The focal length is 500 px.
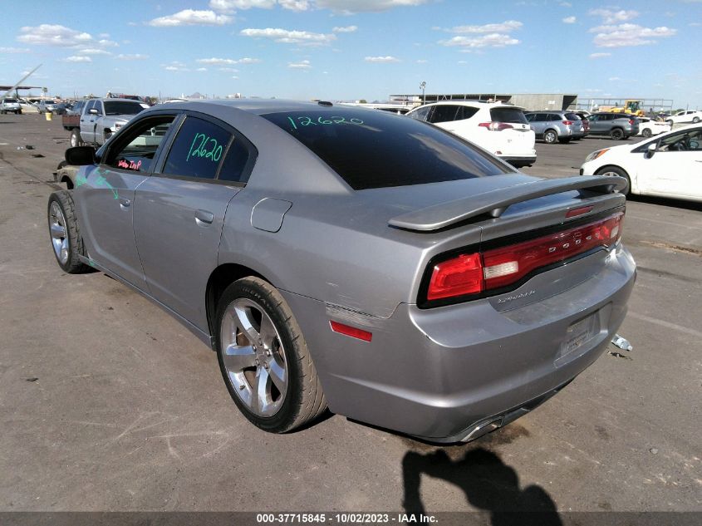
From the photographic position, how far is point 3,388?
2.97 meters

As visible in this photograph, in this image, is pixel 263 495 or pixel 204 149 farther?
pixel 204 149

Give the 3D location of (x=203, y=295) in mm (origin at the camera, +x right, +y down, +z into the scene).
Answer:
(-822, 181, 2820)

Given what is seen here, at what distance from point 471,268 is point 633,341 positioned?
8.07ft

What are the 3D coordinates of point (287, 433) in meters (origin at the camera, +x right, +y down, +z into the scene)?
(-0.32, 0.87, 2.58)

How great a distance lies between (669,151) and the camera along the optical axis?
28.6 feet

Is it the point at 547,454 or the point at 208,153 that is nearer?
the point at 547,454

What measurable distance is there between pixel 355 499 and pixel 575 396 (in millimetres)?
1536

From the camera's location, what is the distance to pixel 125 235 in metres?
3.55

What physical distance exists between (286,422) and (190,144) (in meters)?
1.77

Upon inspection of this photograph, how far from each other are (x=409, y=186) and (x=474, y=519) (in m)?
1.49

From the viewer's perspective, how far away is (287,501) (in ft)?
7.06

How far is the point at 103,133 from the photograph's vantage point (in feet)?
48.3

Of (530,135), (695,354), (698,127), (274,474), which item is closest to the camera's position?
(274,474)

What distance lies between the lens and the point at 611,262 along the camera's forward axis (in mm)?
2619

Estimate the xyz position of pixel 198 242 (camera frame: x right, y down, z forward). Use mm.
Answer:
(-832, -113, 2744)

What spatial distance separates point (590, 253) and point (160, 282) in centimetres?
251

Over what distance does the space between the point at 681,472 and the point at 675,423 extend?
0.44 meters

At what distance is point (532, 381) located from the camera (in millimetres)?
2064

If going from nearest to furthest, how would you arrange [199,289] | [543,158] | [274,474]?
[274,474]
[199,289]
[543,158]

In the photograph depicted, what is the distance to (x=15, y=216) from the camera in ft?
24.4

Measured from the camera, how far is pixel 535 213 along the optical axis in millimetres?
2043

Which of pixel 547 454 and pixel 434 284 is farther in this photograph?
pixel 547 454
